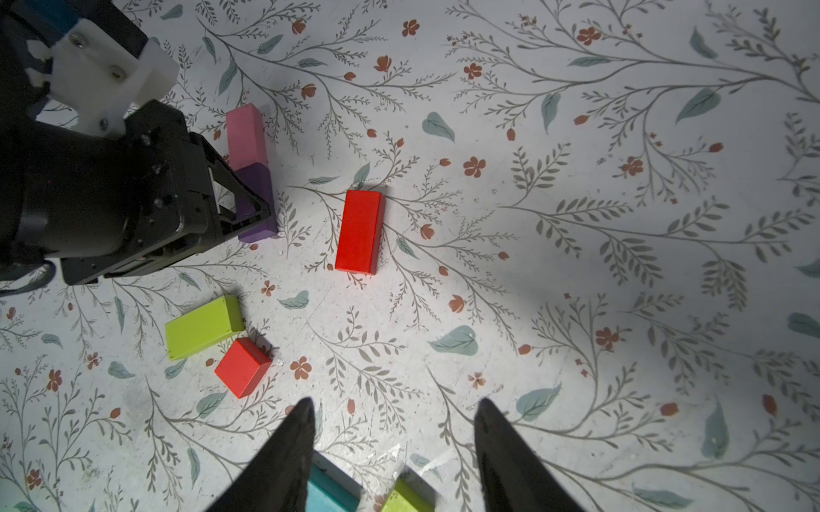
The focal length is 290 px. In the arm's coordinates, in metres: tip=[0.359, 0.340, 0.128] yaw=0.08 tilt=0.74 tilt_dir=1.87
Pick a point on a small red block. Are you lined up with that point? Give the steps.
Small red block: at (240, 370)
Going straight down, the gripper lands at: (430, 369)
Gap right in the image ≈ -0.143 m
Gap up in the image ≈ -0.004 m
Image right, in the arm's axes = (cos(yaw), sin(yaw)) = (cos(0.08), sin(0.08)) = (0.997, 0.080)
Image up, in the arm's axes = (-sin(yaw), cos(yaw)) = (-0.080, 0.997)
Move = gap right * image right + gap up * image up = -0.143 * (0.997, 0.080) + (-0.004) * (-0.080, 0.997) = (-0.142, -0.015) m
Goal = tip + move = (0.359, 0.340) + (-0.142, -0.015) = (0.217, 0.325) m
Length of the move = sqrt((-0.142)^2 + (-0.015)^2) = 0.143 m
Lined up (within 0.02 m)? 0.143 >= 0.02, so no
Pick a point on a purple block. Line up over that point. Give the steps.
Purple block: at (254, 175)
Going straight down, the gripper lands at: (430, 369)
Gap right in the image ≈ -0.147 m
Gap up in the image ≈ 0.145 m
Image right, in the arm's axes = (cos(yaw), sin(yaw)) = (cos(0.08), sin(0.08)) = (0.997, 0.080)
Image up, in the arm's axes = (-sin(yaw), cos(yaw)) = (-0.080, 0.997)
Move = gap right * image right + gap up * image up = -0.147 * (0.997, 0.080) + 0.145 * (-0.080, 0.997) = (-0.158, 0.133) m
Goal = tip + move = (0.359, 0.340) + (-0.158, 0.133) = (0.201, 0.473) m
Length of the move = sqrt((-0.158)^2 + 0.133^2) = 0.207 m
Lined up before moving (within 0.02 m)? 0.207 >= 0.02, so no
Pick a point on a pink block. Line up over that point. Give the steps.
Pink block: at (246, 129)
Going straight down, the gripper lands at: (430, 369)
Gap right in the image ≈ -0.161 m
Gap up in the image ≈ 0.190 m
Image right, in the arm's axes = (cos(yaw), sin(yaw)) = (cos(0.08), sin(0.08)) = (0.997, 0.080)
Image up, in the arm's axes = (-sin(yaw), cos(yaw)) = (-0.080, 0.997)
Move = gap right * image right + gap up * image up = -0.161 * (0.997, 0.080) + 0.190 * (-0.080, 0.997) = (-0.176, 0.177) m
Goal = tip + move = (0.359, 0.340) + (-0.176, 0.177) = (0.183, 0.517) m
Length of the move = sqrt((-0.176)^2 + 0.177^2) = 0.250 m
Lined up before moving (within 0.02 m)? 0.250 >= 0.02, so no
